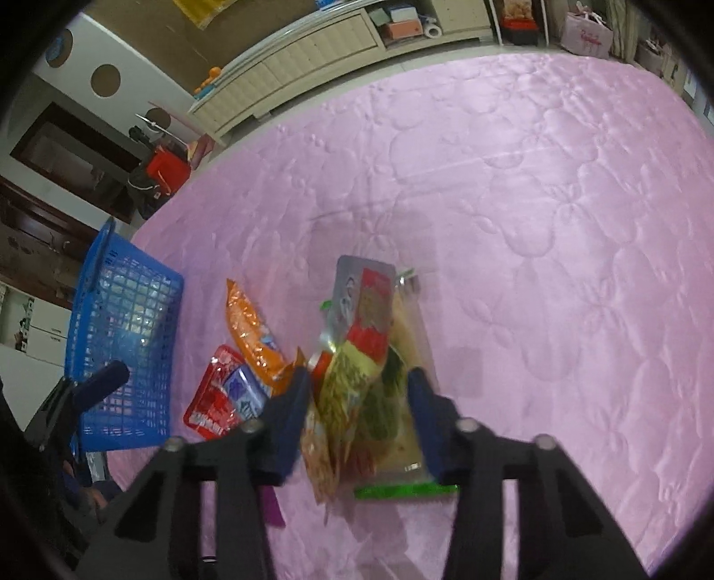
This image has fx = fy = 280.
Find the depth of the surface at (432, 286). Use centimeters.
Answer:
Close to 15.8 cm.
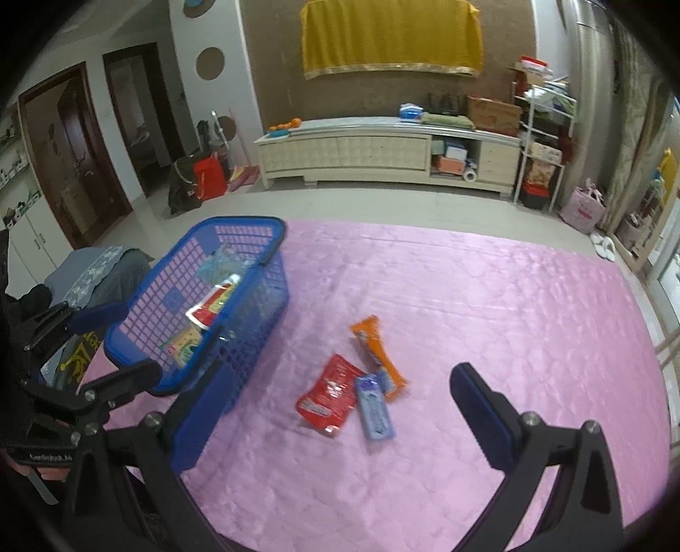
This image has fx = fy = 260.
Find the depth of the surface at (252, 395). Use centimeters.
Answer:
Close to 28.1 cm.
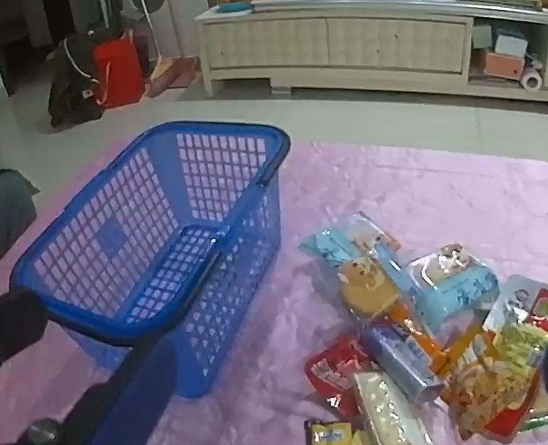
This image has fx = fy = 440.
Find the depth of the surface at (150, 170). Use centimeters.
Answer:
Close to 44.8 cm.
